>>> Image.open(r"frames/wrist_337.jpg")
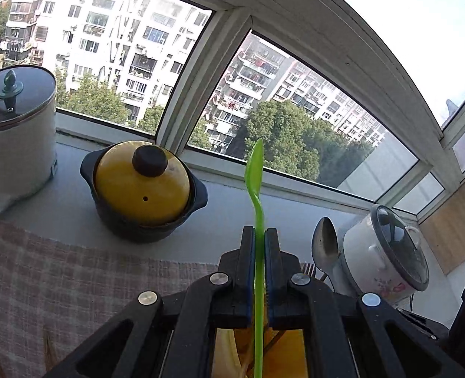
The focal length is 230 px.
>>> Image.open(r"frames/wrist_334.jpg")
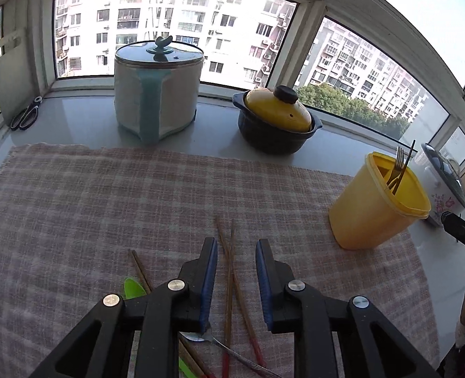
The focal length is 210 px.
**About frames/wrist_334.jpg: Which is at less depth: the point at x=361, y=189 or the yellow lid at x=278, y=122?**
The point at x=361, y=189

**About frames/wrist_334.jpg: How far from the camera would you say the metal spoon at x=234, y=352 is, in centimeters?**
19.4 cm

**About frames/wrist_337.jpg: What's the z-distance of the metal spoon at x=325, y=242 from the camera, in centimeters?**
18.4 cm

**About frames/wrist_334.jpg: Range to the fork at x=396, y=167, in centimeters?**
29.4 cm

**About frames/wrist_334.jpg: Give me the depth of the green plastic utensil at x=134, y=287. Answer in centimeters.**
20.8 cm

